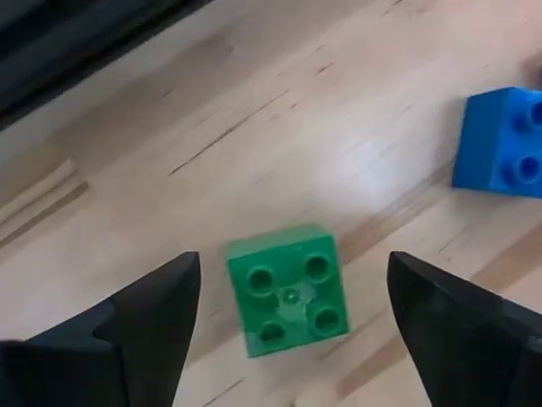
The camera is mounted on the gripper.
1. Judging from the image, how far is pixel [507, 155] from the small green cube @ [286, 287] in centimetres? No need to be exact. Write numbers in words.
eight centimetres
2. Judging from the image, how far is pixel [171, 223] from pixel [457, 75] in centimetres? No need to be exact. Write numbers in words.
eleven centimetres
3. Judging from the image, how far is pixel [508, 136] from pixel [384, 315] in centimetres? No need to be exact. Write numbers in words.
seven centimetres
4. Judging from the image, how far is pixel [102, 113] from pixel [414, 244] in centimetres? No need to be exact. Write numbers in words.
eleven centimetres
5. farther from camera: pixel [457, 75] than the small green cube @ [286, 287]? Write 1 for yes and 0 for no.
1
